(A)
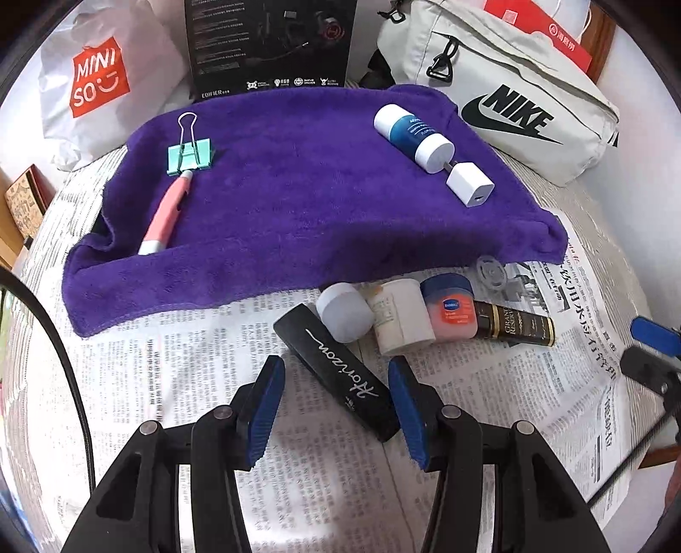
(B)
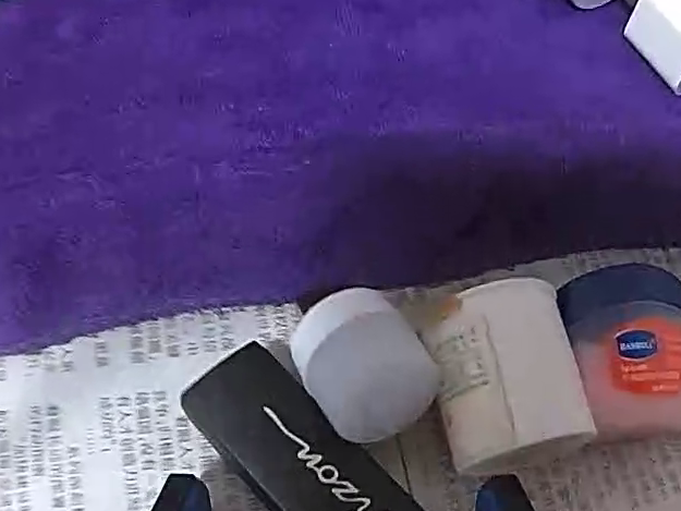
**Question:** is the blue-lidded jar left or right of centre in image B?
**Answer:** Right

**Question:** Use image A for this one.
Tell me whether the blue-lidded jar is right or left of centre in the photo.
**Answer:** Right

